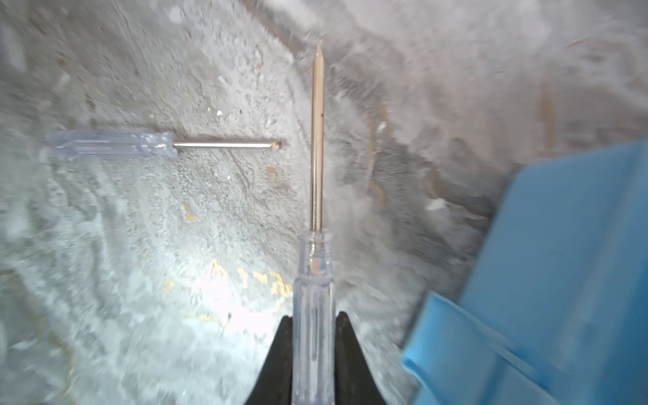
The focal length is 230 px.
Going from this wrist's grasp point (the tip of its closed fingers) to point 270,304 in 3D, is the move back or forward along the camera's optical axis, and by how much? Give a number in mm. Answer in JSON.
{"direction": "forward", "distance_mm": 59}

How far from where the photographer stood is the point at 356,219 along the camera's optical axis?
15.4 cm

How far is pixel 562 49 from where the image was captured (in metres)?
0.156

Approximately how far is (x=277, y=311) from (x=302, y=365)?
0.092m

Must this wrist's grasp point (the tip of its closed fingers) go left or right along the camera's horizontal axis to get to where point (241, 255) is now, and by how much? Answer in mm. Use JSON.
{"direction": "left", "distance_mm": 44}

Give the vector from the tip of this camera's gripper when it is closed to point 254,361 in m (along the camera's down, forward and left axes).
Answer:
(0.052, 0.058, 0.035)

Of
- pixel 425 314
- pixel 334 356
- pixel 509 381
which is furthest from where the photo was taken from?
pixel 425 314

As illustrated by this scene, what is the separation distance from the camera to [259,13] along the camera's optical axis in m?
0.156

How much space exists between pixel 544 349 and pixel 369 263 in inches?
3.32

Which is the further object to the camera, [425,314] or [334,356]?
[425,314]

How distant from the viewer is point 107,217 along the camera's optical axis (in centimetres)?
15.4

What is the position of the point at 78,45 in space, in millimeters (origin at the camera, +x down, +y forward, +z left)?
(-100, 156, 158)

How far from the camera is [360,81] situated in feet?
0.511

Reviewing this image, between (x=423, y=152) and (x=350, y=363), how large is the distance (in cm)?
13.6

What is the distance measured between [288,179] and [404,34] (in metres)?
0.124

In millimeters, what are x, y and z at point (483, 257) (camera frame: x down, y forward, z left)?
(36, 146, -113)

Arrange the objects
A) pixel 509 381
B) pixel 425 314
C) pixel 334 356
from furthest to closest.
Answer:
pixel 425 314 > pixel 509 381 > pixel 334 356

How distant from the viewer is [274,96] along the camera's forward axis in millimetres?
155

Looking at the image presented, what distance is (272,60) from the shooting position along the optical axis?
15.6 cm

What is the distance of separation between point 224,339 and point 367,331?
0.096m

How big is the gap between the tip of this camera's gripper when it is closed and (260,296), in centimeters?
6.8

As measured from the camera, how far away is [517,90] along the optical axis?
0.156 m

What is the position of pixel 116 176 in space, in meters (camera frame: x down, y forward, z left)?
(-0.014, 0.154, 0.131)

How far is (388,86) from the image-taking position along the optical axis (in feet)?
0.511

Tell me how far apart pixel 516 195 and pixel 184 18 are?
0.246m

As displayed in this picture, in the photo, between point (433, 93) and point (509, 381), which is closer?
point (509, 381)
